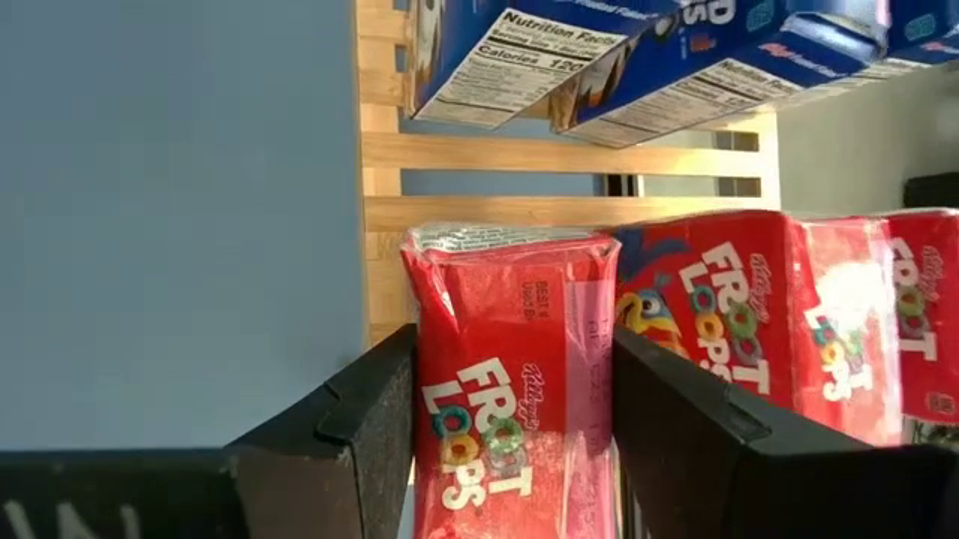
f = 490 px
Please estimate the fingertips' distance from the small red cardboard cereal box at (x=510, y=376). That's about 2.2 cm.
